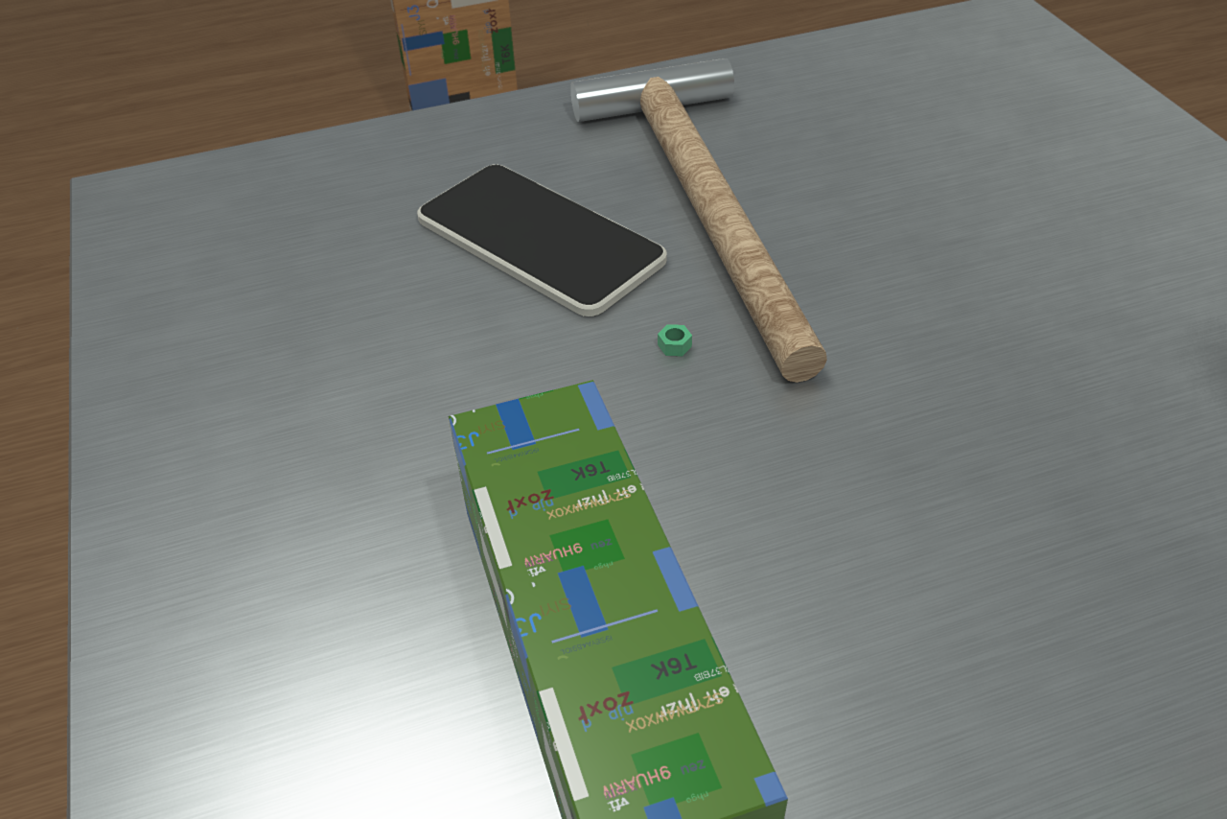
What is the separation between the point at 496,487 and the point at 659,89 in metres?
0.394

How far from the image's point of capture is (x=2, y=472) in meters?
1.696

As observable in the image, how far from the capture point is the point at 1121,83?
781 millimetres

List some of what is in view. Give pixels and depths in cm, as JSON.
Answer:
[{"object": "nut", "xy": [677, 335], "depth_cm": 60.4}]

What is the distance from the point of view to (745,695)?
0.454 meters

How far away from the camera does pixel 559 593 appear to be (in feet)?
1.343

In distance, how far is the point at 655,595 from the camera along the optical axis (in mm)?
408

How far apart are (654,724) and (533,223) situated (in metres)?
0.375

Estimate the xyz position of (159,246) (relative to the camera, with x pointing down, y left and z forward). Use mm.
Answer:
(-100, 278, 679)

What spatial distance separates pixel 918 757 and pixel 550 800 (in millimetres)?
144

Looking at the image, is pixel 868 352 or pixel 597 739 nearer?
pixel 597 739

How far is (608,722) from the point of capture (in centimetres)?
37.2

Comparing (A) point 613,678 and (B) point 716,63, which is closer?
(A) point 613,678

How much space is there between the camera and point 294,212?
27.57 inches

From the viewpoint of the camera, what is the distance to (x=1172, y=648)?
463 millimetres

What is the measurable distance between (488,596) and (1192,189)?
1.676 ft

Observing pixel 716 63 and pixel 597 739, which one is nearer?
pixel 597 739

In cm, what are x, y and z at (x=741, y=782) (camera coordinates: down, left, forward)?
(12.0, -4.1, 35.6)
